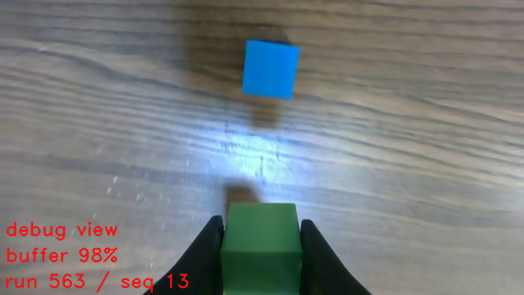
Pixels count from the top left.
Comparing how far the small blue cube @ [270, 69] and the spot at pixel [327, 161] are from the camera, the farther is the spot at pixel [327, 161].
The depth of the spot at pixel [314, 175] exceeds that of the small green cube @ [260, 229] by 10.0 cm.
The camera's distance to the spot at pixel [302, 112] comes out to 17.1 cm.
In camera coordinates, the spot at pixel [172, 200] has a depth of 19.4 cm.
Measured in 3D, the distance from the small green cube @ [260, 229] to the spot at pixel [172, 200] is 12.5 cm.
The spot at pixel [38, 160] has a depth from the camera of 18.1 cm.
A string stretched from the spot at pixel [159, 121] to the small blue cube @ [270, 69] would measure 8.2 cm.
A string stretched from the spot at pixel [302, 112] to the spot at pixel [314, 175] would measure 4.6 cm.
